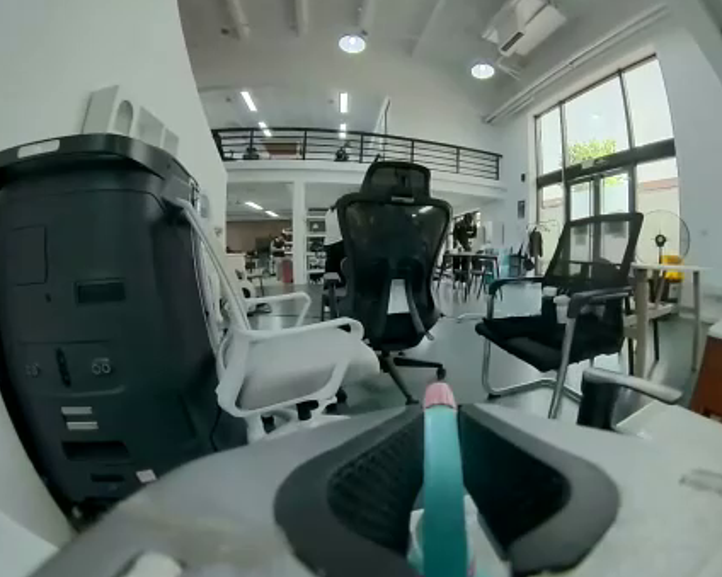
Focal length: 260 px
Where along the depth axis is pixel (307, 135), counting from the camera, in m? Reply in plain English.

The depth at pixel (307, 135) is 5.24 m.

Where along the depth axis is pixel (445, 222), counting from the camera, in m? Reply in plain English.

The depth at pixel (445, 222) is 1.08 m.

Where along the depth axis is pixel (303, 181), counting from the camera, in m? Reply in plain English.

The depth at pixel (303, 181) is 5.10 m.

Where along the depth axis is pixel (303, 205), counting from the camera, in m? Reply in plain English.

The depth at pixel (303, 205) is 5.17 m.

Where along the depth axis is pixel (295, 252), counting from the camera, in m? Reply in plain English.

The depth at pixel (295, 252) is 5.28 m.

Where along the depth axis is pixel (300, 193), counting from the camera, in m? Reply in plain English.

The depth at pixel (300, 193) is 5.13 m.

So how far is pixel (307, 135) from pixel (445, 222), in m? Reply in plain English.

Going straight from pixel (307, 135) to pixel (445, 222) covers 5.40 m.

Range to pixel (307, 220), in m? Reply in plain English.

The camera sees pixel (307, 220) at a depth of 5.56 m.

